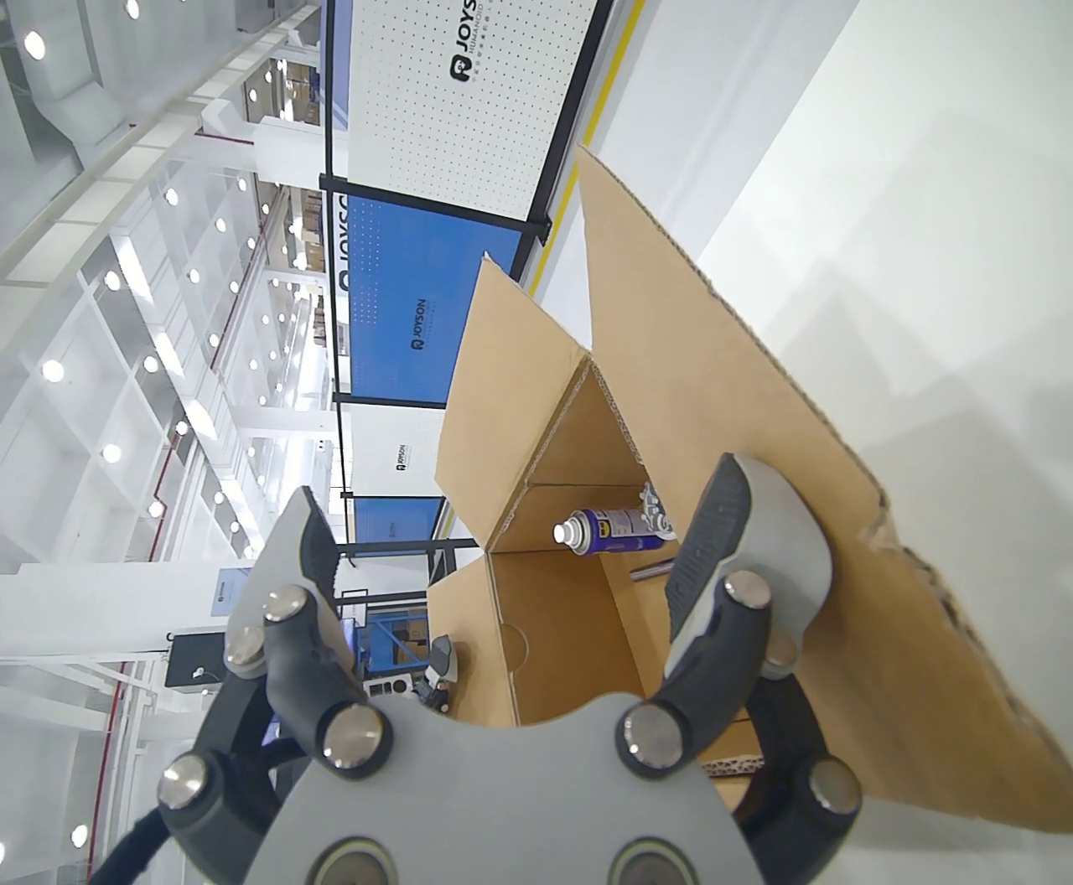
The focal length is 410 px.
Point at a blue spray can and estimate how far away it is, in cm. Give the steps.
Position in the image: (587, 533)
Endpoints: (553, 534), (648, 527)
Size in pixels = √((648 - 553)² + (534 - 527)²) = 95 px
True size ≈ 9.2 cm
Distance = focal length × true size / size in pixels = 410 × 9.2 / 95 = 39.7 cm
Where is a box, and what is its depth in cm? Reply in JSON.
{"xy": [549, 428], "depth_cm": 31.9}
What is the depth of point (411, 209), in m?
2.044
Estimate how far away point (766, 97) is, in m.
0.968
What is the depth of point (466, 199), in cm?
206.8
